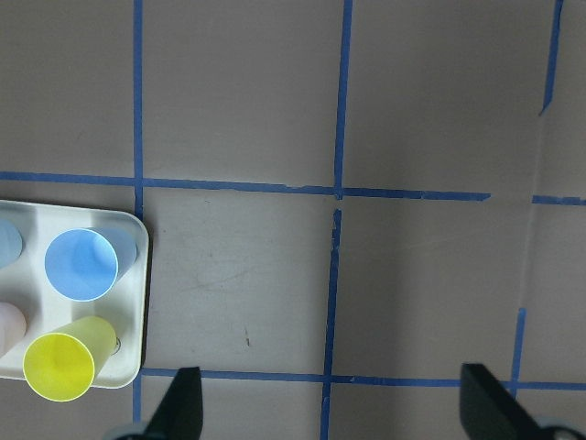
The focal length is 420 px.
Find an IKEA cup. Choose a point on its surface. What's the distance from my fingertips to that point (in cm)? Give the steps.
Where the fingertips would meet: pixel (328, 374), depth ≈ 16.0 cm
IKEA cup: pixel (11, 240), depth ≈ 49.4 cm
Ahead = object depth − fingertip depth = 49.4 − 16.0 = 33.4 cm
Right of the fingertips ≈ -34.4 cm
Down from the fingertips ≈ -3.5 cm
Total distance = √(ahead² + right² + down²) = √(33.4² + (-34.4)² + (-3.5)²) = 48.1 cm
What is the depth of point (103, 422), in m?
0.549
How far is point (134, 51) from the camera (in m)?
0.495
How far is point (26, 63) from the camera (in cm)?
49.5
